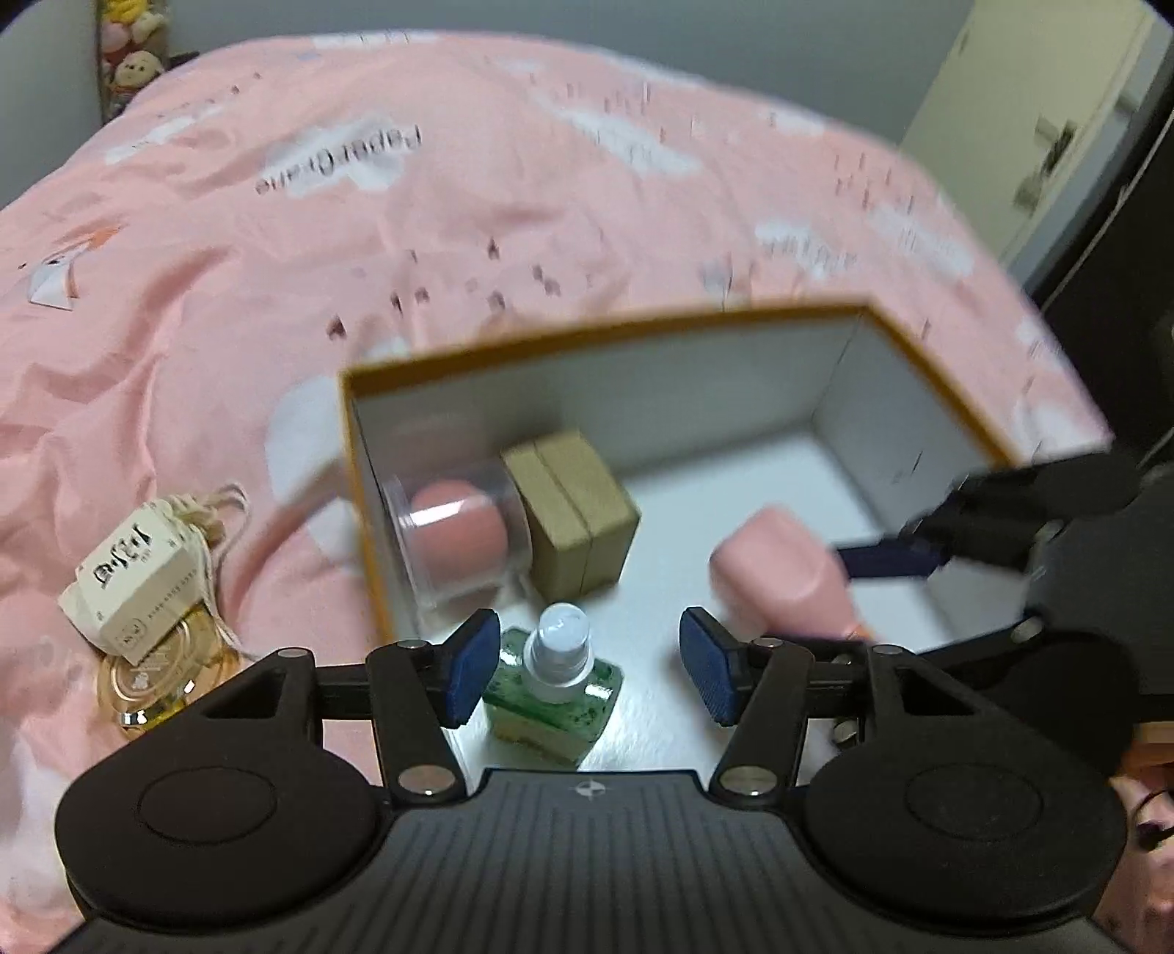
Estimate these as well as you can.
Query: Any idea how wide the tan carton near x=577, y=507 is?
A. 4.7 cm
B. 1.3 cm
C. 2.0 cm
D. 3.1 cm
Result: A. 4.7 cm
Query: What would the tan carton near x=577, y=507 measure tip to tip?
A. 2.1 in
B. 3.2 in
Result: B. 3.2 in
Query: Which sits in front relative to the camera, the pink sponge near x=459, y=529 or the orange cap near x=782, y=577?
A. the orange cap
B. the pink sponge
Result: A. the orange cap
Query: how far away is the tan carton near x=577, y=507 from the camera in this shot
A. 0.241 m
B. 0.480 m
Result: A. 0.241 m
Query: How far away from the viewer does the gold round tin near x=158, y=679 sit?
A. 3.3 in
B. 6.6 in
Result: B. 6.6 in
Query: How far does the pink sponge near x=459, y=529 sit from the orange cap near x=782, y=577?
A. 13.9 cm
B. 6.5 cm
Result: A. 13.9 cm
